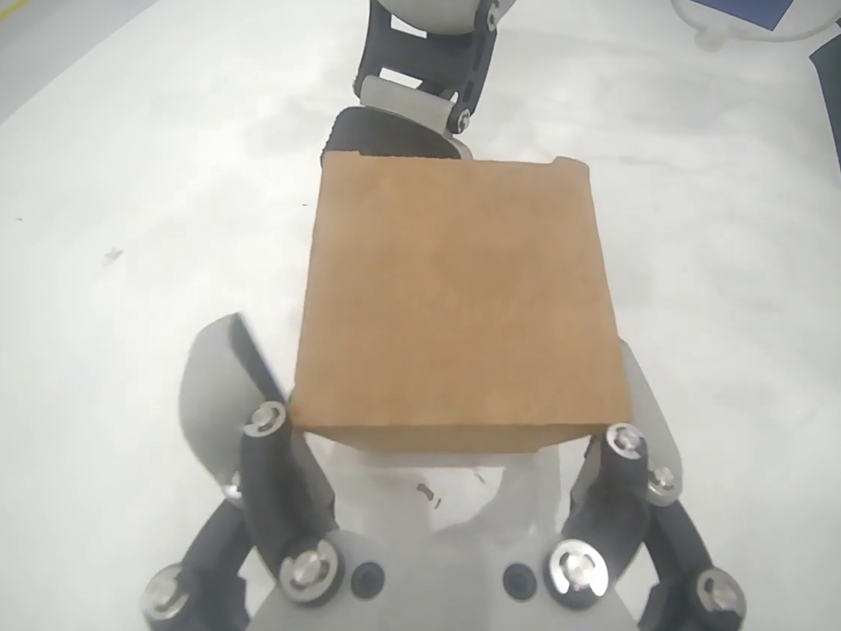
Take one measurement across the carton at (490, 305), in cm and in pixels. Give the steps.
Physical size ≈ 8.0 cm
Edge pixels: (305, 300), (612, 309)
Size in pixels = √((612 - 305)² + (309 - 300)²) = 307 px
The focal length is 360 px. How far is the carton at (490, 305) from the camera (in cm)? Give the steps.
Distance from the camera = focal length × physical size / size in pixels = 360 × 8.0 / 307 = 9.4 cm
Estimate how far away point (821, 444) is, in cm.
16.5
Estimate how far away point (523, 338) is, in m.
0.09
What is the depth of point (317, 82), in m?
0.25
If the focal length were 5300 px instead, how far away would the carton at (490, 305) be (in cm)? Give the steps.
Distance from the camera = focal length × physical size / size in pixels = 5300 × 8.0 / 307 = 138.1 cm
